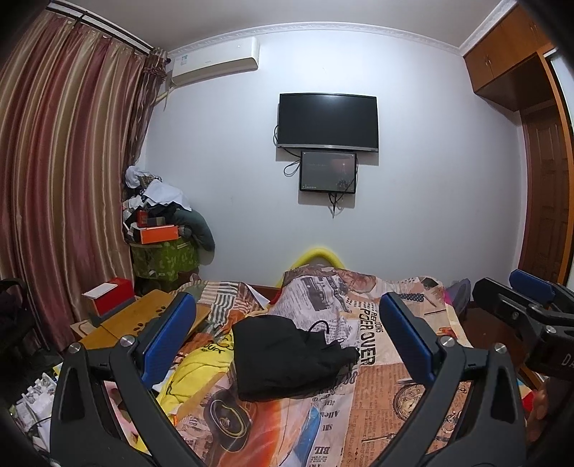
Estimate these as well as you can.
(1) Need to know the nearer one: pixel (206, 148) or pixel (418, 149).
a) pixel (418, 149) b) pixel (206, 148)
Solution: a) pixel (418, 149)
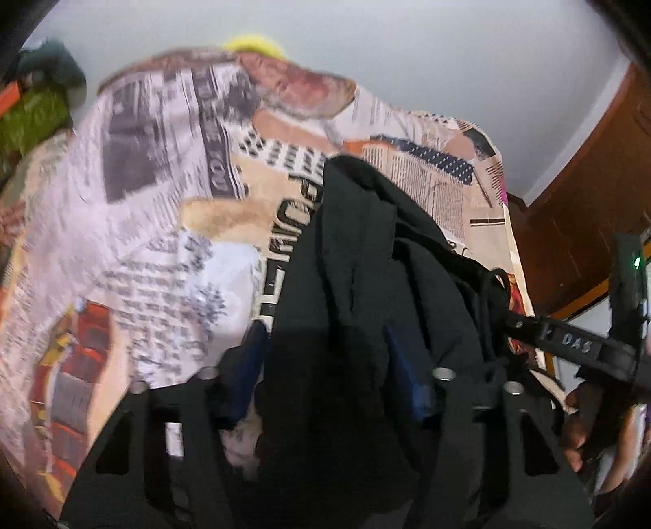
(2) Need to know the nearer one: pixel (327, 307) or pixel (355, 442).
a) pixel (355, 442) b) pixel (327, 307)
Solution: a) pixel (355, 442)
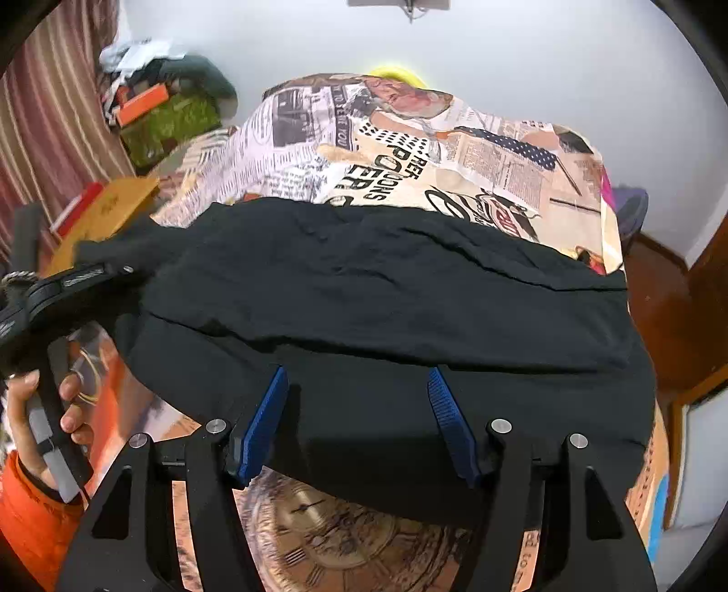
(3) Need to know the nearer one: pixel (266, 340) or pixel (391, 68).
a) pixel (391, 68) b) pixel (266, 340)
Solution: b) pixel (266, 340)
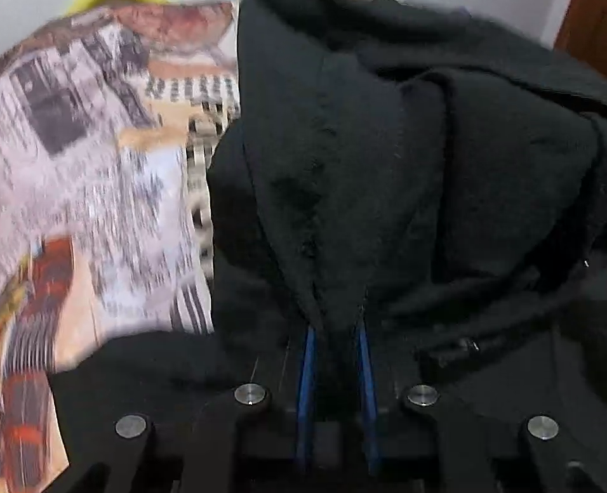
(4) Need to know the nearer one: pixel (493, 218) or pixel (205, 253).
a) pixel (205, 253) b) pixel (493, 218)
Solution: b) pixel (493, 218)
